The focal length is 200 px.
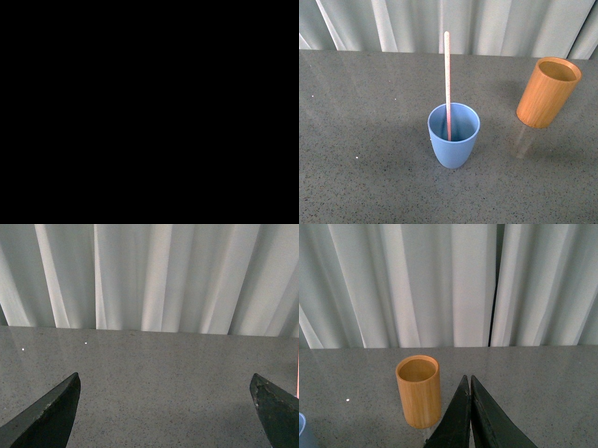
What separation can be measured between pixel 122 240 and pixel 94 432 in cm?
45.7

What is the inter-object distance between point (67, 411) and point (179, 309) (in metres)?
0.567

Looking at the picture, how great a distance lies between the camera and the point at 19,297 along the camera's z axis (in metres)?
0.601

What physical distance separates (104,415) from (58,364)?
0.207 metres

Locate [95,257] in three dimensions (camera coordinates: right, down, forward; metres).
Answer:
(-0.138, -0.203, 0.522)

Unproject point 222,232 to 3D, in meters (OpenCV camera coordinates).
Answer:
(0.185, -0.261, 0.519)

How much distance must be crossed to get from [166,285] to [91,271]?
0.734 feet

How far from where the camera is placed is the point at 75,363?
514 mm

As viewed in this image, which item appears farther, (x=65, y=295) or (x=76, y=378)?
(x=65, y=295)

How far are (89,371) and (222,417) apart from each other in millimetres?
313

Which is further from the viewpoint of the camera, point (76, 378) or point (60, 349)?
point (60, 349)

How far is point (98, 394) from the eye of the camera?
1.420 feet

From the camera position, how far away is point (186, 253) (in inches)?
21.07

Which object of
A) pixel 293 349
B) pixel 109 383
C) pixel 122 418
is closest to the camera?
pixel 122 418

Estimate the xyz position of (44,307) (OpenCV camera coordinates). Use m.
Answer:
(-0.342, -0.095, 0.652)

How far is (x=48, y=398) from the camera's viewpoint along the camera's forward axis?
0.076 meters

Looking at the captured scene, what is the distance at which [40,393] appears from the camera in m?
0.425

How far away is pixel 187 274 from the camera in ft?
1.889

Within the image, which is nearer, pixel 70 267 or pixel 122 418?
pixel 122 418

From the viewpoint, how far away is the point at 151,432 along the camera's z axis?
1.191 feet

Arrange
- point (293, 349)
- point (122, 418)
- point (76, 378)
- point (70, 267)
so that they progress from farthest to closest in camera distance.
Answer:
1. point (293, 349)
2. point (70, 267)
3. point (122, 418)
4. point (76, 378)

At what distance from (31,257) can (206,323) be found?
0.550m

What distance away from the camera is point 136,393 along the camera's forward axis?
1.447 ft
